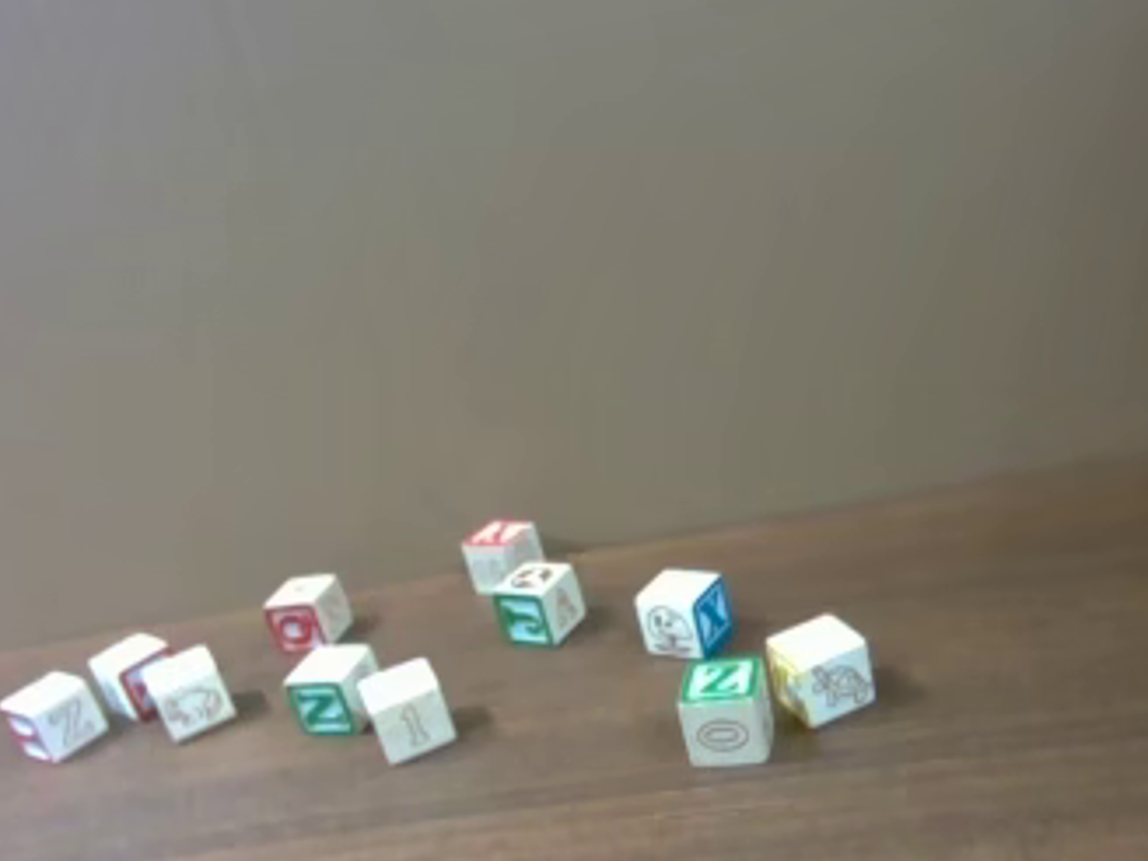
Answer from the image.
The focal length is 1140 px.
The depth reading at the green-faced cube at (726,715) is 43.1 cm.
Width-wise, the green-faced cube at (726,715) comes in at 3.5 cm.
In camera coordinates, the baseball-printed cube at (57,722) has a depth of 54.1 cm.
